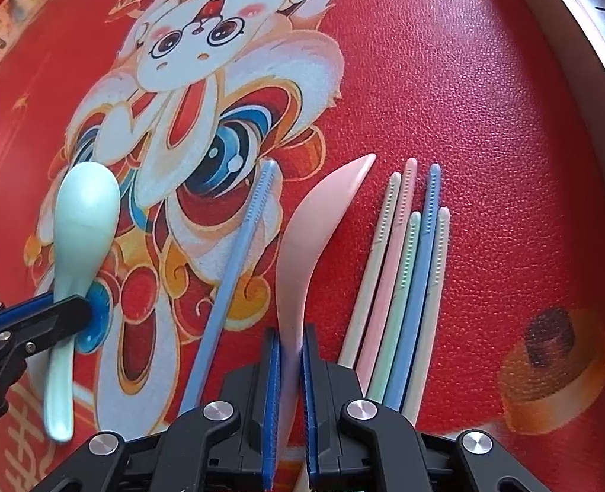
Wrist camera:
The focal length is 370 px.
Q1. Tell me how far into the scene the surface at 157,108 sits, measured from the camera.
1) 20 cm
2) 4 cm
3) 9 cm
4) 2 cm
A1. 1)

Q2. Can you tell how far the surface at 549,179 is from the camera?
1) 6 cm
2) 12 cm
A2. 2)

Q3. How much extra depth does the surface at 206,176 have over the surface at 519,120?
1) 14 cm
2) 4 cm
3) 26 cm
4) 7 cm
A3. 2)

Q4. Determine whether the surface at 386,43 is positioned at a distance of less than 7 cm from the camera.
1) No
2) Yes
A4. 1)

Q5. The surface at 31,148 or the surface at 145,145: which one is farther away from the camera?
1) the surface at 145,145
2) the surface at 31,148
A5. 2)

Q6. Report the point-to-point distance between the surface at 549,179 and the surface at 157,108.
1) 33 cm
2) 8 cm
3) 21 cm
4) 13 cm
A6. 3)

